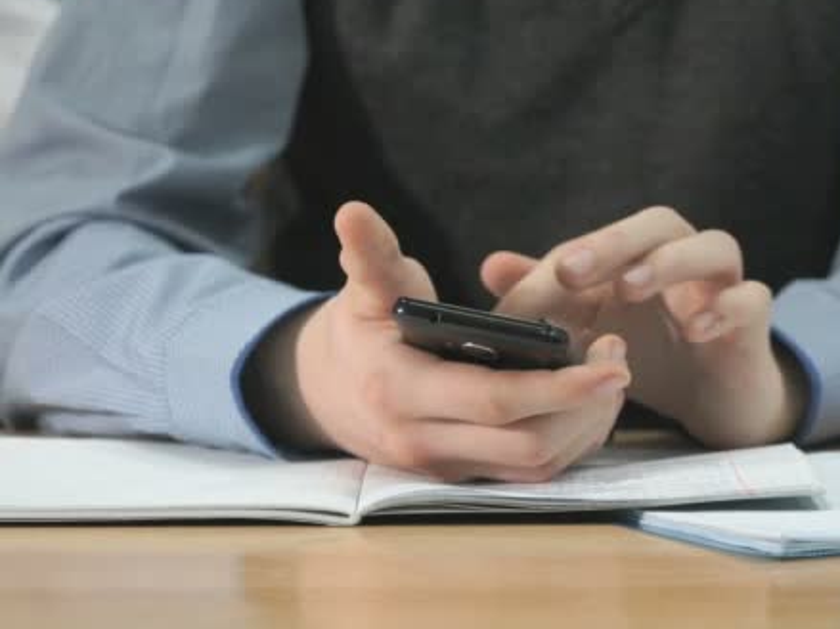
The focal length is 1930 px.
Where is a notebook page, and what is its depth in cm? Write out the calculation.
Location: (613, 480)
Edges: (364, 496), (812, 473)
Size in pixels = √((812 − 364)² + (496 − 473)²) = 449 px
Physical size ≈ 17.6 cm
Distance from the camera = focal length × physical size / size in pixels = 1930 × 17.6 / 449 = 75.7 cm
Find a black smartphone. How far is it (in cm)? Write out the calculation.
Location: (481, 335)
Edges: (393, 314), (569, 354)
Size in pixels = √((569 − 393)² + (354 − 314)²) = 180 px
Physical size ≈ 6.7 cm
Distance from the camera = focal length × physical size / size in pixels = 1930 × 6.7 / 180 = 71.8 cm
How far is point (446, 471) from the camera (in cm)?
78.0
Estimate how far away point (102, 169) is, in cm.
106.9
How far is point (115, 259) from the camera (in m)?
0.968
